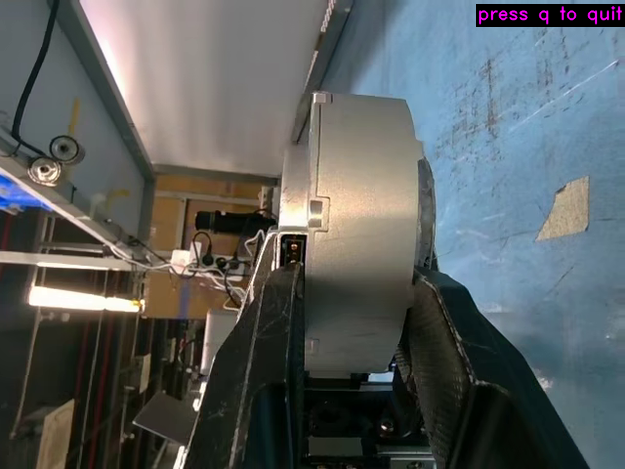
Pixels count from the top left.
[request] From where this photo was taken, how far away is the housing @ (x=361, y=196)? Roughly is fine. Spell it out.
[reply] Eight centimetres.
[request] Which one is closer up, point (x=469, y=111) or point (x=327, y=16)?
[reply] Point (x=469, y=111).
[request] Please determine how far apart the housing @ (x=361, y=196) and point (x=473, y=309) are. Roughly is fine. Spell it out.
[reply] Three centimetres.
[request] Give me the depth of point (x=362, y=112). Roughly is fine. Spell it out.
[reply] Ten centimetres.
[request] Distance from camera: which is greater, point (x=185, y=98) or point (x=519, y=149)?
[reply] Point (x=185, y=98).
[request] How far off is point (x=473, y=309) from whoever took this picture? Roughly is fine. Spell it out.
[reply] Seven centimetres.
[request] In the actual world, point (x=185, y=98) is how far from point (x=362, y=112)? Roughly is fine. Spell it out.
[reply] Eighty-seven centimetres.
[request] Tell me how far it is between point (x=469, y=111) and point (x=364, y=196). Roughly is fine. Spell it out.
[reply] Twenty-two centimetres.
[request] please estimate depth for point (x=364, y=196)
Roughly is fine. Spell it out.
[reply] Eight centimetres.
